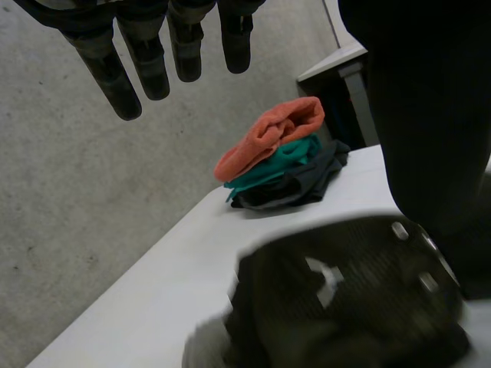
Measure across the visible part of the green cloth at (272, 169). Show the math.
True size: about 4.8 cm
Edge pixels: (266, 159), (278, 179)
Size in the image = sqrt((278 - 266)^2 + (179 - 159)^2) = 23 px
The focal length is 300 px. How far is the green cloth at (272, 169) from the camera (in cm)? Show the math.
Depth = focal length * true size / size in the image = 300 * 4.8 / 23 = 62.6 cm
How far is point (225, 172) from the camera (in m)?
0.64
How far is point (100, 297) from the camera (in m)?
0.64
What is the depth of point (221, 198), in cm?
86.0
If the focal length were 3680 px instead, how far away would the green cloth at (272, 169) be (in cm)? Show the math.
Depth = focal length * true size / size in the image = 3680 * 4.8 / 23 = 768.0 cm
